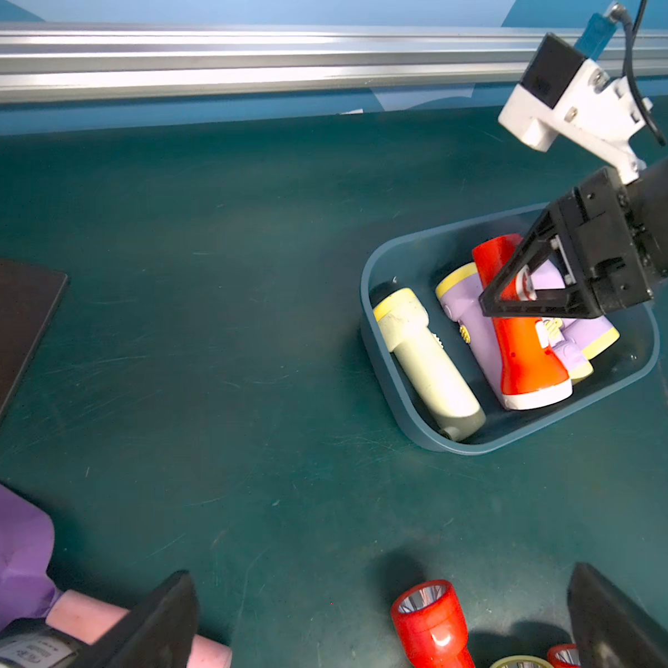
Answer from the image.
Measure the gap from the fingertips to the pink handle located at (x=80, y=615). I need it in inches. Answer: Approximately 8.5 inches.
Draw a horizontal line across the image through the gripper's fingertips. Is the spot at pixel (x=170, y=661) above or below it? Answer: The spot at pixel (x=170, y=661) appears below the gripper's fingertips in the image.
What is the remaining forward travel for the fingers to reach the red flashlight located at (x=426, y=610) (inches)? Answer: Still 3.0 inches.
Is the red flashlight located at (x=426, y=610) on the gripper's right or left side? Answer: right
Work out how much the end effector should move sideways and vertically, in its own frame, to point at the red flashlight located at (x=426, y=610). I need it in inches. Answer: Move the gripper 1.1 inches to the right and 5.8 inches down.
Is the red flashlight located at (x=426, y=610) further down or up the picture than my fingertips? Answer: The red flashlight located at (x=426, y=610) is further down in the picture.
